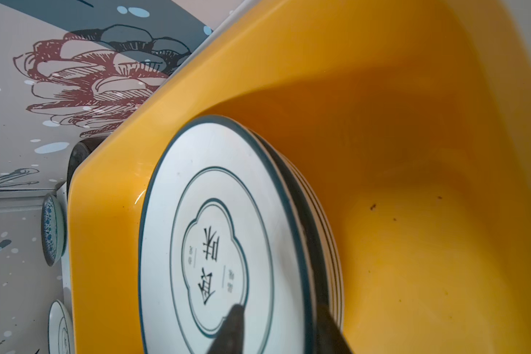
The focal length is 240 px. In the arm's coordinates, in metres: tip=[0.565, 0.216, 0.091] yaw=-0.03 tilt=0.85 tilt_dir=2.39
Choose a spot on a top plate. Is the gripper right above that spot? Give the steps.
Top plate: pixel (222, 244)
Going straight down, the gripper lands at: (290, 306)
Gap right in the image ~ -0.058 m
Gap up in the image ~ 0.014 m
Image right, in the arm's axes = (cos(yaw), sin(yaw)) = (cos(-0.03), sin(-0.03)) = (1.000, -0.030)
Image up, in the arm's axes = (-sin(yaw), cos(yaw)) = (0.030, 1.000)
Move = gap right * image right + gap up * image up = -0.058 * (1.000, -0.030) + 0.014 * (0.030, 1.000) = (-0.058, 0.016) m
Target = tip + move = (0.565, 0.216) + (-0.058, 0.016) = (0.507, 0.232) m
Length of the move = sqrt((-0.058)**2 + 0.016**2) = 0.060 m
Lined up (within 0.02 m)? 0.060 >= 0.02, so no
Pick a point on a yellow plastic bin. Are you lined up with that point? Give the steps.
Yellow plastic bin: pixel (452, 208)
Going straight down, the gripper lands at: (290, 306)
Gap right in the image ~ 0.052 m
Gap up in the image ~ 0.037 m
Image right, in the arm's axes = (cos(yaw), sin(yaw)) = (cos(-0.03), sin(-0.03)) = (1.000, -0.030)
Image up, in the arm's axes = (-sin(yaw), cos(yaw)) = (0.030, 1.000)
Move = gap right * image right + gap up * image up = 0.052 * (1.000, -0.030) + 0.037 * (0.030, 1.000) = (0.053, 0.035) m
Target = tip + move = (0.565, 0.216) + (0.053, 0.035) = (0.618, 0.251) m
Length of the move = sqrt(0.053**2 + 0.035**2) = 0.064 m
Lined up (within 0.02 m)? 0.064 >= 0.02, so no
